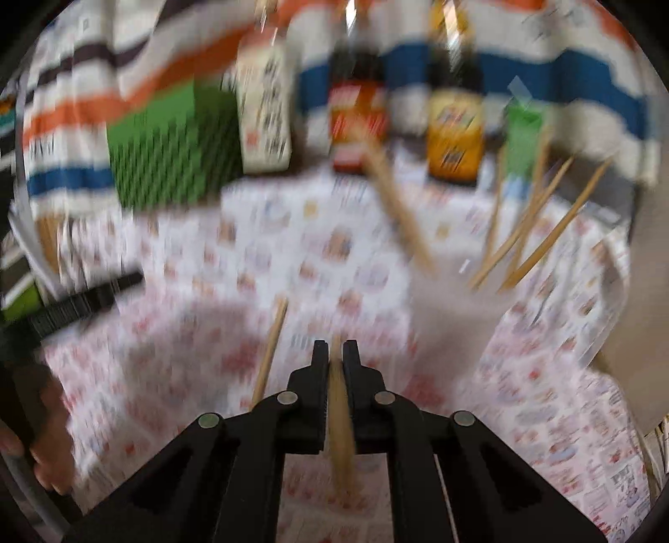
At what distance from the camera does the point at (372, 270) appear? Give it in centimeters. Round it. 28
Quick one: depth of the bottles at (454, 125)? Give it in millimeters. 193
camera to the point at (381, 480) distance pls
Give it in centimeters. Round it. 14
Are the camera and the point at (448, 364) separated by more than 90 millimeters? yes
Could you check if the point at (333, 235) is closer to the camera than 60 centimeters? yes
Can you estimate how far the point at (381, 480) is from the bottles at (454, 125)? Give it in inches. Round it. 12
